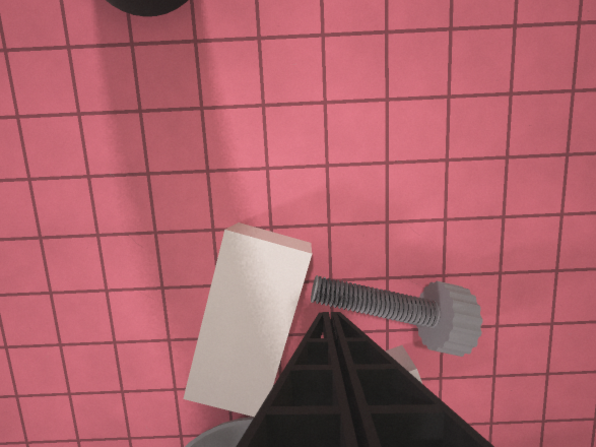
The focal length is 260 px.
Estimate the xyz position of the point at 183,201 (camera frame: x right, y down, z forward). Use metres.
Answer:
(-0.087, -0.016, 0.201)

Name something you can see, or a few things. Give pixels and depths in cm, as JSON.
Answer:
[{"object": "bolt", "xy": [439, 313], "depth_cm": 17.4}, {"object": "block", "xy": [247, 318], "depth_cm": 17.5}]

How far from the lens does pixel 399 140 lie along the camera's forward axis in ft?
0.626

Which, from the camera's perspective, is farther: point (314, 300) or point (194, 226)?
point (194, 226)

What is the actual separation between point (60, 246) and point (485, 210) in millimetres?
333

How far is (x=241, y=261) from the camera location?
0.170m

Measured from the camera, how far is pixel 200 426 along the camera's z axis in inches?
8.92

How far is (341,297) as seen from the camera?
6.89 inches

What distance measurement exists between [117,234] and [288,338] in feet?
0.523

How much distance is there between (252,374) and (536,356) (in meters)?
0.233

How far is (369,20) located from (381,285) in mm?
195

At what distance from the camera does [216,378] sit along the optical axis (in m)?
0.181

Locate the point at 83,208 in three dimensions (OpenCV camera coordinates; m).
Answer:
(-0.164, -0.011, 0.204)

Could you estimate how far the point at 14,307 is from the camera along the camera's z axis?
0.217 meters

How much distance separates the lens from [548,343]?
0.208 metres

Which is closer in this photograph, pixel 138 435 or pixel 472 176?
pixel 472 176

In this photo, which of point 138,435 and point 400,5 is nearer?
point 400,5

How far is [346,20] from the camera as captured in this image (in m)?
0.182
